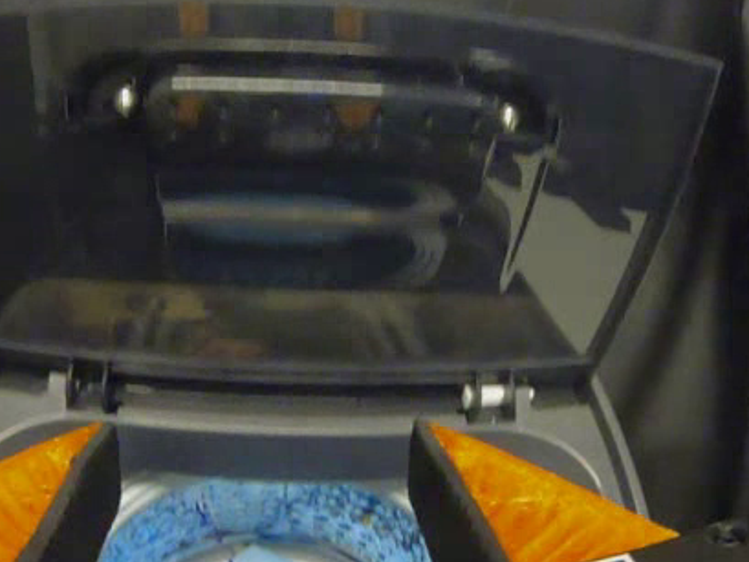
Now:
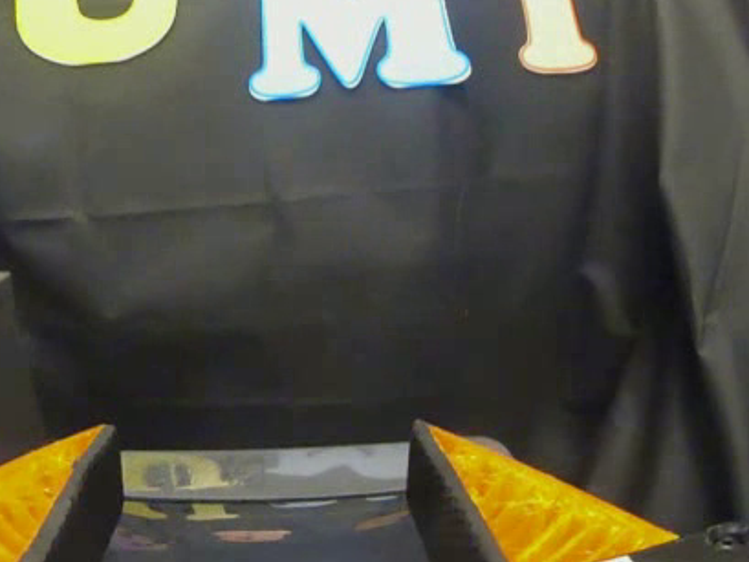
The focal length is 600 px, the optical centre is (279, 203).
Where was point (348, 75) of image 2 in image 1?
out of view
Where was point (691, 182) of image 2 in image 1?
out of view
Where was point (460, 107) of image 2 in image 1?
out of view
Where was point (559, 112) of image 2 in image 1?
out of view
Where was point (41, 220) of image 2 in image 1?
out of view
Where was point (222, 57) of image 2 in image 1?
out of view
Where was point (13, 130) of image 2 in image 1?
out of view
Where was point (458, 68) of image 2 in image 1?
out of view
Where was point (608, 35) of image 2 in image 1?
out of view
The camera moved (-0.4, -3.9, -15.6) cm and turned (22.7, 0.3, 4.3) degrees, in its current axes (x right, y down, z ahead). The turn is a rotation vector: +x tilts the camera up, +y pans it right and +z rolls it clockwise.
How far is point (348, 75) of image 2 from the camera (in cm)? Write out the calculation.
Same point in image 1: out of view, so can't triangulate
Depth by eye: about 91.2 cm
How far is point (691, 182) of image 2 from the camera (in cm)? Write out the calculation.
Same point in image 1: out of view, so can't triangulate
Depth by eye: about 80.8 cm
